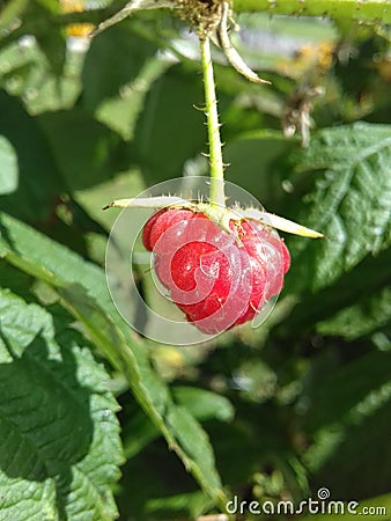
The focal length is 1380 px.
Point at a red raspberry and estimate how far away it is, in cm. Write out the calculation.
Position in the image: (215, 266)
Opposite edges: (142, 235), (278, 292)
Apparent span = √((278 - 142)² + (292 - 235)²) = 147 px
True span ≈ 1.8 cm
Depth = focal length × true span / apparent span = 1380 × 1.8 / 147 = 16.9 cm
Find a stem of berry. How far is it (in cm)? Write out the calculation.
Position in the image: (213, 126)
Opposite edges: (201, 34), (220, 205)
Apparent span = √((220 - 201)² + (205 - 34)²) = 172 px
True span ≈ 2.1 cm
Depth = focal length × true span / apparent span = 1380 × 2.1 / 172 = 16.8 cm
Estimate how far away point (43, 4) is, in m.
0.239
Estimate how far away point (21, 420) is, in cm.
18.7
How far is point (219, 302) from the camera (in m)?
0.167
